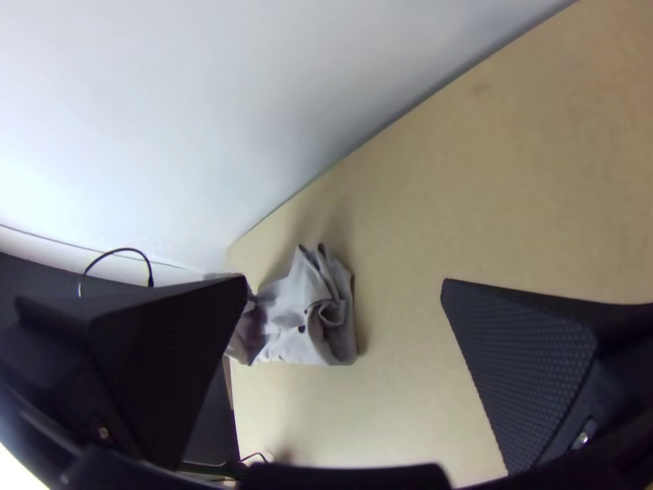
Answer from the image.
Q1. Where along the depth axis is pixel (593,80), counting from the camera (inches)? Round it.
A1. Around 8 in.

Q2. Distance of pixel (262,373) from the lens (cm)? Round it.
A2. Around 72 cm.

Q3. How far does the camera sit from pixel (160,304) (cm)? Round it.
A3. Around 6 cm.

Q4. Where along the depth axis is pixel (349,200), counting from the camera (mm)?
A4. Around 539 mm.

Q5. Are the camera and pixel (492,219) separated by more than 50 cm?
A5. No.

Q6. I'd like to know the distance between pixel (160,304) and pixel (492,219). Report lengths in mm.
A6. Around 349 mm.

